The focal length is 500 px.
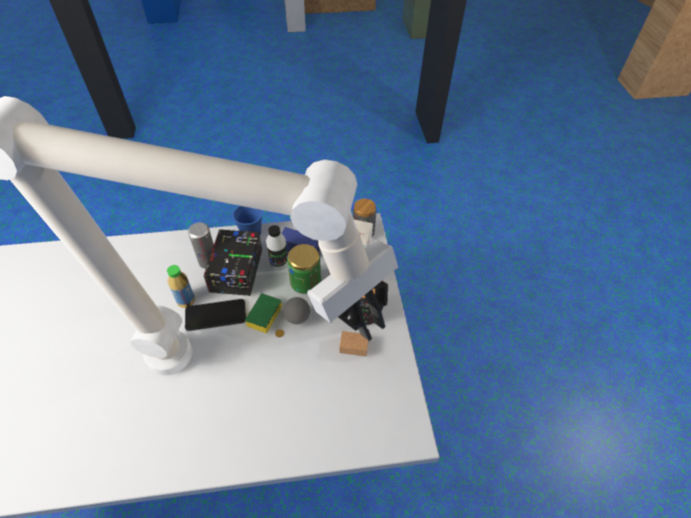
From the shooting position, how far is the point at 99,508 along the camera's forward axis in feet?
5.03

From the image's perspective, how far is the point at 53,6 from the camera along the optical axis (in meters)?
2.12

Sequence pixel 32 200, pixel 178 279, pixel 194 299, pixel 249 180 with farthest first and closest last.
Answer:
pixel 194 299
pixel 178 279
pixel 32 200
pixel 249 180

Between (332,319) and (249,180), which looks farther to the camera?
(332,319)

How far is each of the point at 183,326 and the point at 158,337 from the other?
0.589 feet

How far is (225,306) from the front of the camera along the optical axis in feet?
4.14

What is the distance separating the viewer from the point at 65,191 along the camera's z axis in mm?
786

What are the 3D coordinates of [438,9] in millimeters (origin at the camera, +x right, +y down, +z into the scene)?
(421, -1131, 2272)

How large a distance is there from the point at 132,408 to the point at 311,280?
19.52 inches

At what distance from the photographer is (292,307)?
3.923 feet

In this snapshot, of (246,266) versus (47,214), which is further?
(246,266)

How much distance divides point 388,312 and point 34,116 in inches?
33.48

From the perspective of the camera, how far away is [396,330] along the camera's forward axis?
1.23m

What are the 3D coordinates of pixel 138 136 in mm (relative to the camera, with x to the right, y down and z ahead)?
(-1106, -653, 2677)

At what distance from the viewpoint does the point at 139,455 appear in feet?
3.40

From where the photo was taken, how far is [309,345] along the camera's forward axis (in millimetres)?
1204

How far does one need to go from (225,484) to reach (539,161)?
2.23 meters

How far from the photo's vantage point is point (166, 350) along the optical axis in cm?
106.6

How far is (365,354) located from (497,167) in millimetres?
1710

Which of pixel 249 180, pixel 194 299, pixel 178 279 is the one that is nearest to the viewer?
pixel 249 180

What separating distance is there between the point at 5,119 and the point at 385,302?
2.074ft

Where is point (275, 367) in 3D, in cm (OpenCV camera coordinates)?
(-16.4, 25.3, 116.7)
